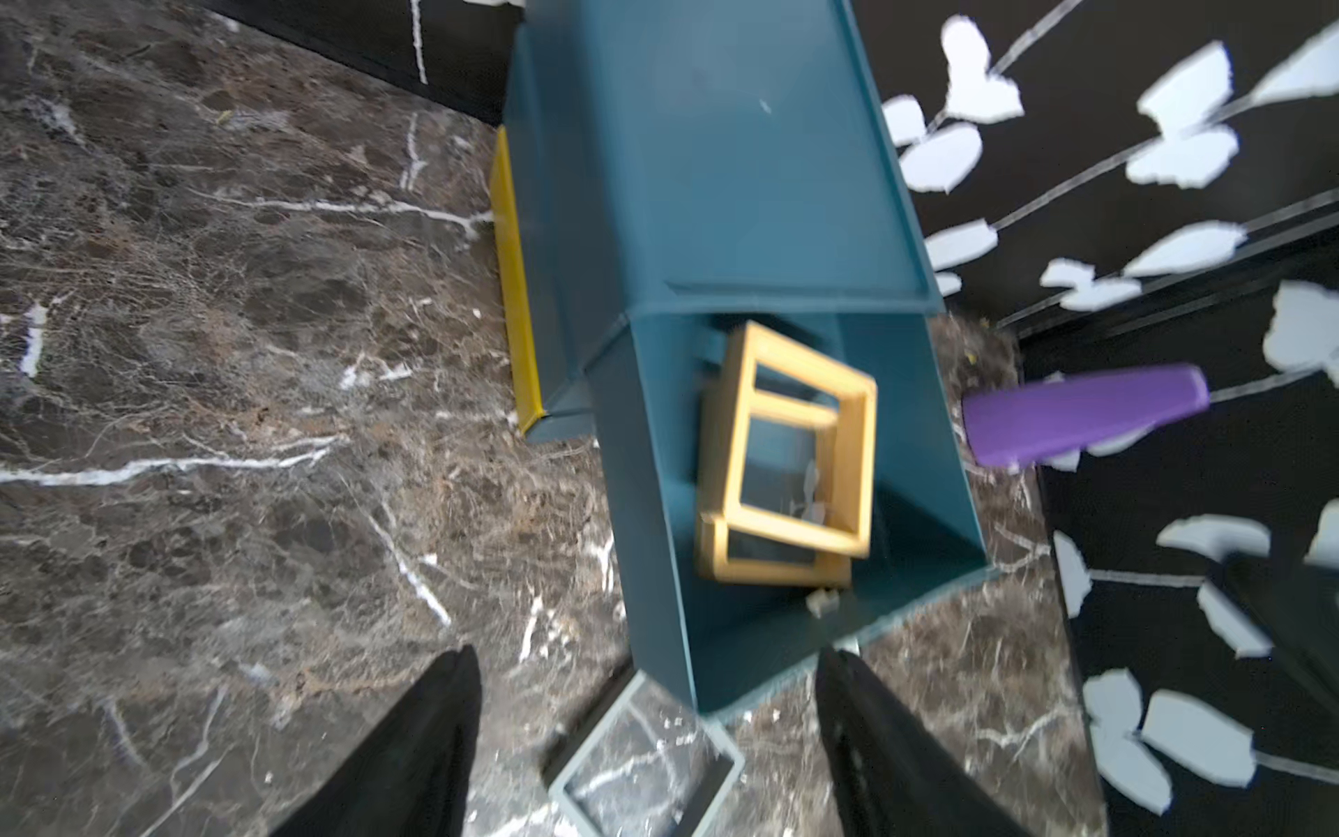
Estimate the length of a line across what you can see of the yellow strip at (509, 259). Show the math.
True size ≈ 20.0 cm
Opposite edges: (495, 154), (532, 425)
Apparent size = √((532 − 495)² + (425 − 154)²) = 274 px
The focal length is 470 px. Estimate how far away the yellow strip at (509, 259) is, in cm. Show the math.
Distance from the camera = focal length × true size / apparent size = 470 × 20.0 / 274 = 34.3 cm
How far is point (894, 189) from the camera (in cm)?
25.8
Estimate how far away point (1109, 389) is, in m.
0.499
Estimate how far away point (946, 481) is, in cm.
25.9
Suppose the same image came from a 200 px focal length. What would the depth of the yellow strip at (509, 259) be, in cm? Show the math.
Distance from the camera = focal length × true size / apparent size = 200 × 20.0 / 274 = 14.6 cm
